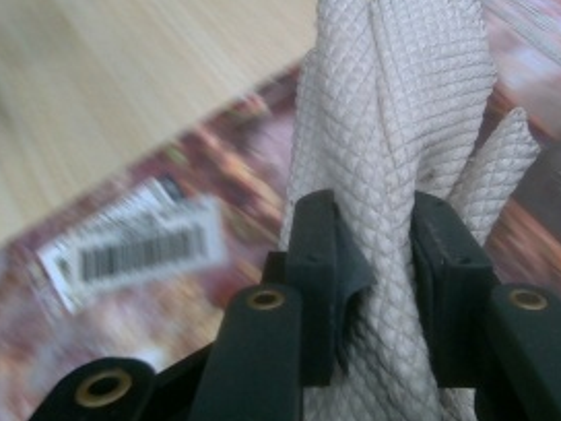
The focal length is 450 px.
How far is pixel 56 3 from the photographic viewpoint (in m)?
0.172

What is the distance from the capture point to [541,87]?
0.125m

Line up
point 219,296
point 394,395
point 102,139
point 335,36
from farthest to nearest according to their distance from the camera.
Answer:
point 102,139 > point 219,296 > point 335,36 > point 394,395

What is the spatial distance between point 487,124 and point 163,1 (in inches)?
4.83

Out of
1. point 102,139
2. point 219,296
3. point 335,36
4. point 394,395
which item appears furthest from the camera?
point 102,139

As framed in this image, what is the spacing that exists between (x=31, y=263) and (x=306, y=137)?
0.267 ft

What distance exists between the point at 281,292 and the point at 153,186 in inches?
2.92

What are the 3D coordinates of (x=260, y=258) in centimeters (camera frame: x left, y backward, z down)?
(0.5, -11.6, 1.2)

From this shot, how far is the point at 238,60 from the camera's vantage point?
0.151m

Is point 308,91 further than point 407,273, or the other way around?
point 308,91

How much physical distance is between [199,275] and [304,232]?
0.160 ft

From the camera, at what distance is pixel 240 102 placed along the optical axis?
13.9 centimetres

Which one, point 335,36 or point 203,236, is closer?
point 335,36

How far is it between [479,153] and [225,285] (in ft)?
0.229

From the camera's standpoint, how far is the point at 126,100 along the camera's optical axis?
150 mm

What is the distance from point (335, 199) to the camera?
0.282 feet

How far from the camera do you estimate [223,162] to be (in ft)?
0.424

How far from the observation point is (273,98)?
0.137 metres

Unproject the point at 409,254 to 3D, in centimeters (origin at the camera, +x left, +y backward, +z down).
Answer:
(-2.3, -7.8, 0.8)

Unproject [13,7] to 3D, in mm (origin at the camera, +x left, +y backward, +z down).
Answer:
(98, -173, -75)

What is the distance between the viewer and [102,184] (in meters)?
0.136

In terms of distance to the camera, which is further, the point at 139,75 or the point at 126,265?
the point at 139,75

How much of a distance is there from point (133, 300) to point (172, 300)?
0.010m
